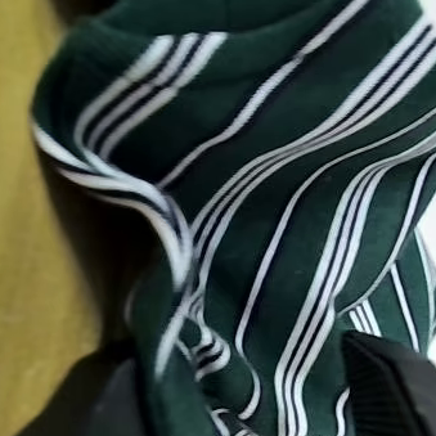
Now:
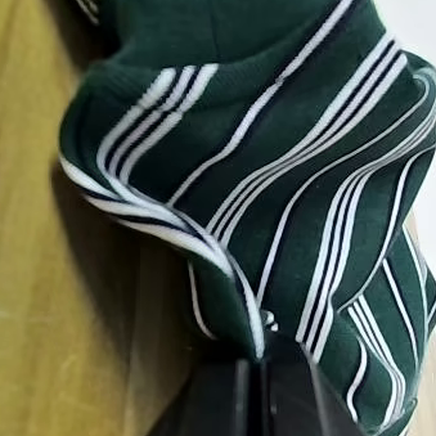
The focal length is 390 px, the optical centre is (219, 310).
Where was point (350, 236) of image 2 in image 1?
[360, 234]
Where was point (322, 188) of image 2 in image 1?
[332, 180]
